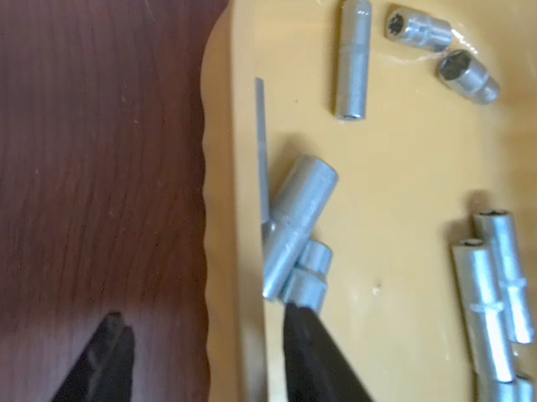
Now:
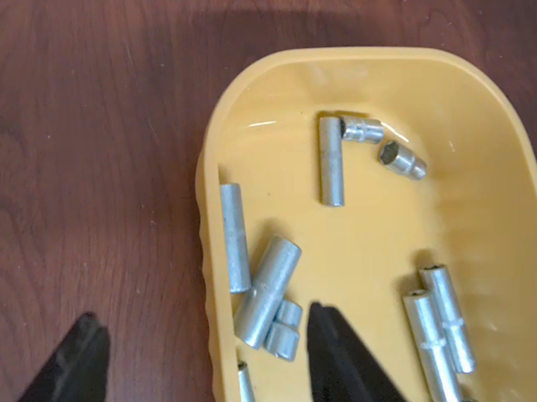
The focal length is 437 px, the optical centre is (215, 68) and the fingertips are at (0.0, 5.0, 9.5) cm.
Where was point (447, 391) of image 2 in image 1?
[499, 364]
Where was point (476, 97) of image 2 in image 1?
out of view
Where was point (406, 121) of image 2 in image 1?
[477, 25]
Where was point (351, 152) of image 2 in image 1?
[400, 58]
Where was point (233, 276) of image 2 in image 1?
[257, 200]
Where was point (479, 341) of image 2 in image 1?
out of view
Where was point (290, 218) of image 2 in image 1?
[318, 136]
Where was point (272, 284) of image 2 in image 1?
[298, 218]
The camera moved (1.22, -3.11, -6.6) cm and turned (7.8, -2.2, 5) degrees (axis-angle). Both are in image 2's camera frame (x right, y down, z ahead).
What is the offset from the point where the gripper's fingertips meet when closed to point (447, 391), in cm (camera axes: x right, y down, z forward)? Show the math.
Same point in image 1: (499, 364)
Lens distortion: small
Without the rotation = (499, 364) rotated by (-7.8, 2.2, -5) degrees = (588, 439)
Shift in x = 588 - 447 = 141 px
Pixels from centre = 588 - 215 = 373 px
Depth = (focal length * move right - pixels from centre * move ahead) / shift = (437 * 1.22 - 373 * (-6.6)) / 141 = (533.14 - (-2461.8)) / 141 = 2994.94 / 141 = 21.2 cm
Right of the camera ≈ 11.3 cm
Down from the camera ≈ 14.7 cm
From the fingertips = (right, down, depth) - fingertips = (11.3, 14.7, 21.2) - (0.0, 5.0, 9.5) = (11.3, 9.7, 11.7) cm
Between the fingers? no
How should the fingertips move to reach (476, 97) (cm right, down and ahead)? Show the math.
Same point in image 1: out of view, so can't triangulate
Estimated depth ≈ 22.3 cm
Right of the camera = (x - centre x) * depth / focal length = (476 - 215) * 22.3 / 437 = 13.3 cm
Down from the camera = (y - centre y) * depth / focal length = (97 - 68) * 22.3 / 437 = 1.5 cm
From the fingertips = (right, down, depth) - fingertips = (13.3, 1.5, 22.3) - (0.0, 5.0, 9.5) = (13.3, -3.5, 12.8) cm
Between the fingers? no
